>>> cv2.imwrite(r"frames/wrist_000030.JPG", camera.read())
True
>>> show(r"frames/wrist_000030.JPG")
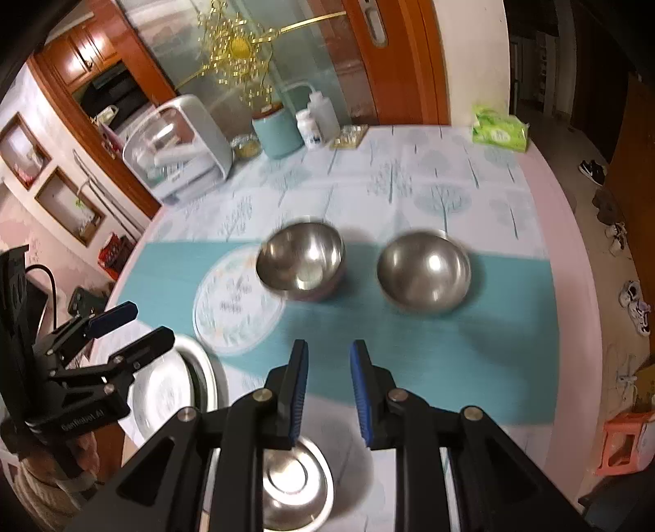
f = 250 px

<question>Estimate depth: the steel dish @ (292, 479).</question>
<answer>9.3in</answer>
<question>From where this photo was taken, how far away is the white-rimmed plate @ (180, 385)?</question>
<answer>13.1in</answer>
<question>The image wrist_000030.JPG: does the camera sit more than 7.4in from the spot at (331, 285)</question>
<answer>Yes</answer>
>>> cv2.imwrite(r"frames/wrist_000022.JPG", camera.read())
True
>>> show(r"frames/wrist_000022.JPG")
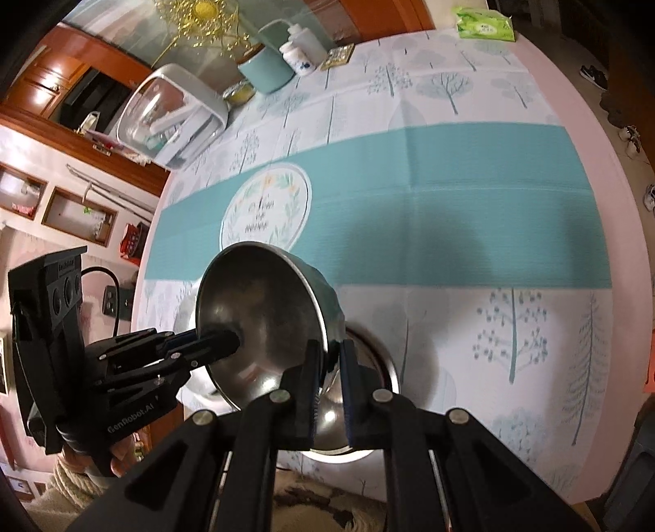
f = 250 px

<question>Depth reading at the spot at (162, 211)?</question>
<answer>25.8in</answer>
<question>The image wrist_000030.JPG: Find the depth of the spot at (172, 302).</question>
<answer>18.0in</answer>
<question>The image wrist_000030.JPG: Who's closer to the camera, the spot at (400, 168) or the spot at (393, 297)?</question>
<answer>The spot at (393, 297)</answer>
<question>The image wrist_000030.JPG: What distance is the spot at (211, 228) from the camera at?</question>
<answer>21.1in</answer>
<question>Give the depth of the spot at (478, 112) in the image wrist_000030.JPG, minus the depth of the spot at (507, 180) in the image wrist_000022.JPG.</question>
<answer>6.8in</answer>
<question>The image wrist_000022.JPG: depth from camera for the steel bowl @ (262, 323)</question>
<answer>6.8in</answer>
